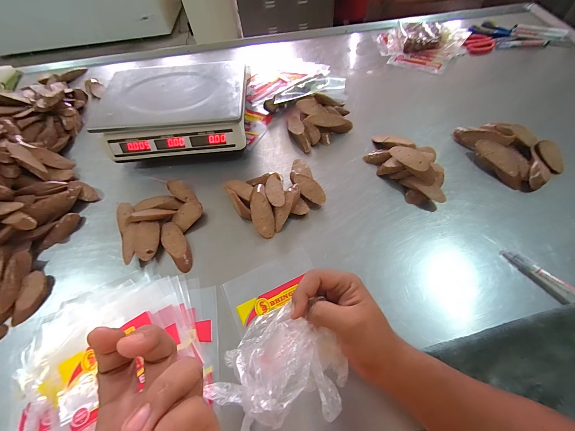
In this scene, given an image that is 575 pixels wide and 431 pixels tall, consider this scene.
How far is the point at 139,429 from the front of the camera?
0.143m

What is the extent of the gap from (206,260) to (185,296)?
72 mm

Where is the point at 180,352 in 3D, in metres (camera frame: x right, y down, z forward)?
(-0.158, 0.201, 0.390)

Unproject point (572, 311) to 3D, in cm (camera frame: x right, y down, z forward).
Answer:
(40.3, 13.6, 37.5)

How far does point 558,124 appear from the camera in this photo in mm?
884

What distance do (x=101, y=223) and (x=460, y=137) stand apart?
2.557ft

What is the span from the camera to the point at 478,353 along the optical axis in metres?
0.355

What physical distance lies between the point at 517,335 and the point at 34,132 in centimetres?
106.8

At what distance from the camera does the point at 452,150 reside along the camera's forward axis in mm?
569

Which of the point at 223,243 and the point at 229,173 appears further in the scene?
the point at 229,173

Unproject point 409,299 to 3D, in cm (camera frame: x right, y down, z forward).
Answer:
(19.4, 13.4, 41.9)

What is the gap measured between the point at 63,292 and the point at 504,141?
869 millimetres

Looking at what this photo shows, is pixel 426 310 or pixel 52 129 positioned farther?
pixel 52 129

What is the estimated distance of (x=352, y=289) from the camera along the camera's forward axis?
0.298 metres

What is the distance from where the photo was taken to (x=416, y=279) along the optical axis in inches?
17.04

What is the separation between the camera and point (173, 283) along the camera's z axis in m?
0.450

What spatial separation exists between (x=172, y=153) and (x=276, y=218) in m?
0.299

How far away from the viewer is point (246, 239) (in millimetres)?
502

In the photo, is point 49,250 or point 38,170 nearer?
point 49,250

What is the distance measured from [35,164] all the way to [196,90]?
392mm

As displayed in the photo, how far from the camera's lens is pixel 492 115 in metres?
1.170

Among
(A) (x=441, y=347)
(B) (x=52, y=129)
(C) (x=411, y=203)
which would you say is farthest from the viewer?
(B) (x=52, y=129)

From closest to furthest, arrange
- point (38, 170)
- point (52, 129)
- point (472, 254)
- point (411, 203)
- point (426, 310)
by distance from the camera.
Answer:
1. point (426, 310)
2. point (472, 254)
3. point (411, 203)
4. point (38, 170)
5. point (52, 129)
